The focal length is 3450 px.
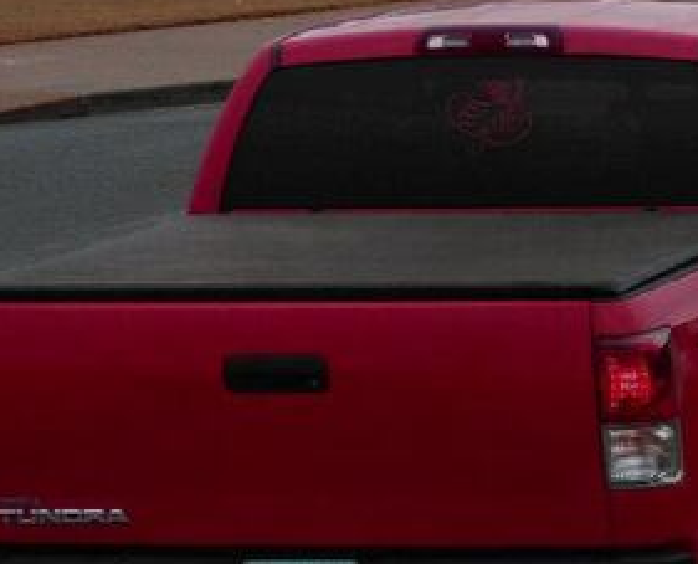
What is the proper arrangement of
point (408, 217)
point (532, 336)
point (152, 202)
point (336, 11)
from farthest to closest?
point (336, 11), point (152, 202), point (408, 217), point (532, 336)

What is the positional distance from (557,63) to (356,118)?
1.72 feet

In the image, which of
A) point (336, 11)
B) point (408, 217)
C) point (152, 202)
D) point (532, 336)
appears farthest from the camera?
point (336, 11)

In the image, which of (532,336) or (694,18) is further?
(694,18)

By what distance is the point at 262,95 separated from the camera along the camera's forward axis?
8.79 meters

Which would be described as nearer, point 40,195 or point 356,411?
point 356,411

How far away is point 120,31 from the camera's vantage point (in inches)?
1288

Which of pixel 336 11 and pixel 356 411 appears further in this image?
pixel 336 11

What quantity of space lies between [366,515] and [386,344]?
366 mm

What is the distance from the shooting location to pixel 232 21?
1320 inches

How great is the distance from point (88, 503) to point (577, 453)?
106 cm

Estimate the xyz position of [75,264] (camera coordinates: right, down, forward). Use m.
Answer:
(-0.59, -0.04, 7.53)

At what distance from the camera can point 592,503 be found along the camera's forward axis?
271 inches

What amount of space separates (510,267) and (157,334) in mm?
739

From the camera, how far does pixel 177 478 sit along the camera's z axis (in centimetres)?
711

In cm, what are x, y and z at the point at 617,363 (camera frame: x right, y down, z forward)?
(53, 16, 681)

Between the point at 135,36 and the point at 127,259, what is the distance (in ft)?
81.0

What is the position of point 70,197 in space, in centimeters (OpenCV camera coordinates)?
(-162, -49, 2012)

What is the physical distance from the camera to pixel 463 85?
8.56 meters

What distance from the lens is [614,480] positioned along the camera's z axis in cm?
688

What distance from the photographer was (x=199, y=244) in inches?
309

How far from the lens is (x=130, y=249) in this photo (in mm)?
7865

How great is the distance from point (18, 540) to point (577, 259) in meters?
1.31
